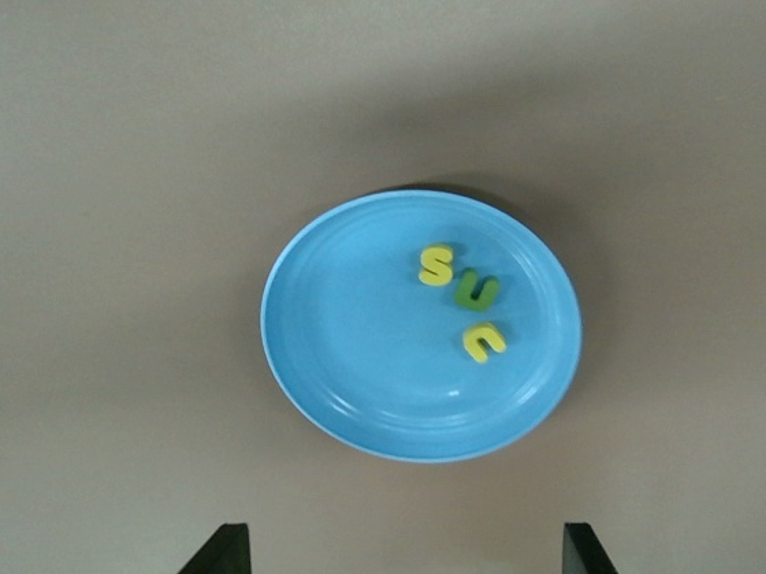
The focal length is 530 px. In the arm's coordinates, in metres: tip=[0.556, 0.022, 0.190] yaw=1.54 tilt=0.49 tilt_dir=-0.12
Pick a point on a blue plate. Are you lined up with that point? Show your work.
Blue plate: at (365, 351)
Going straight down, the gripper lands at: (437, 274)
Gap right in the picture ~ -0.047 m
Gap up in the picture ~ -0.057 m
Picture right, in the arm's axes = (cos(yaw), sin(yaw)) = (cos(1.54), sin(1.54)) = (0.031, 1.000)
Picture up, in the arm's axes = (-sin(yaw), cos(yaw)) = (-1.000, 0.031)
Move = gap right * picture right + gap up * picture up = -0.047 * (0.031, 1.000) + (-0.057) * (-1.000, 0.031) = (0.056, -0.049) m
New position = tip + move = (0.556, 0.022) + (0.056, -0.049) = (0.612, -0.027) m
Length of the move = sqrt(0.056**2 + (-0.049)**2) = 0.074 m
Lined up (within 0.02 m)? 0.074 >= 0.02, so no
